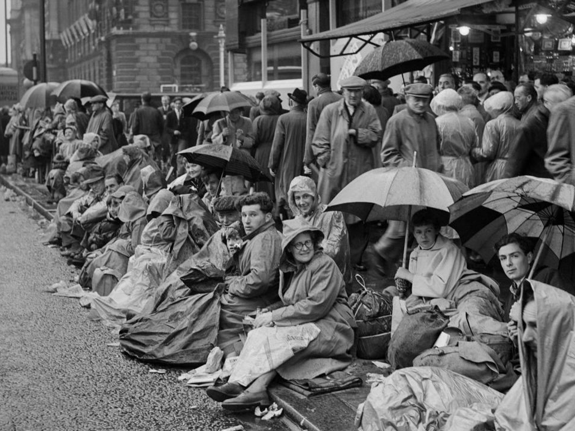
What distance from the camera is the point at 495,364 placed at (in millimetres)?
5929

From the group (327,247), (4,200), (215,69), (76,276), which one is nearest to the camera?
(327,247)

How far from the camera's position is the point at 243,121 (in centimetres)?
1455

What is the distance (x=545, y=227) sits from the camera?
253 inches

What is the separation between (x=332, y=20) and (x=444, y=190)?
55.4 ft

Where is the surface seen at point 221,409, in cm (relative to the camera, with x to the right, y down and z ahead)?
(-43, 126, 646)

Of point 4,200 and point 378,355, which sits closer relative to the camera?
point 378,355

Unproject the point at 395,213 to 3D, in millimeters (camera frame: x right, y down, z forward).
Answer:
(858, -17, 7872)

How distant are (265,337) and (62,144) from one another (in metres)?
12.7

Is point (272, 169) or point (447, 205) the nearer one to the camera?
point (447, 205)

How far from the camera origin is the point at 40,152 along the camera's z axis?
22.4m

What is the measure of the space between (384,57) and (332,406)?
7.54 m

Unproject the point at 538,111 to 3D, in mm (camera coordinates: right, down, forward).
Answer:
(2221, -919, 8733)

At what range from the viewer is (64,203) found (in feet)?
47.7

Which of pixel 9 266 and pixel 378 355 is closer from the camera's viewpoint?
pixel 378 355

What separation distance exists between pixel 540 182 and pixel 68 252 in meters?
8.41

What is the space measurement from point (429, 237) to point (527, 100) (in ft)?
10.6

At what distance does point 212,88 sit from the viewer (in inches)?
2525

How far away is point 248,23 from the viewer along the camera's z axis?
31.6 metres

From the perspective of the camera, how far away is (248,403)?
6.36 metres

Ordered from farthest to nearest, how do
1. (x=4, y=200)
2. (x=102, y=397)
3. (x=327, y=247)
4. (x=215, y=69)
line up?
(x=215, y=69) > (x=4, y=200) > (x=327, y=247) > (x=102, y=397)

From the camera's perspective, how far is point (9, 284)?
1134cm

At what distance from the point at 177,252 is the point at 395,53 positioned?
4.73 m
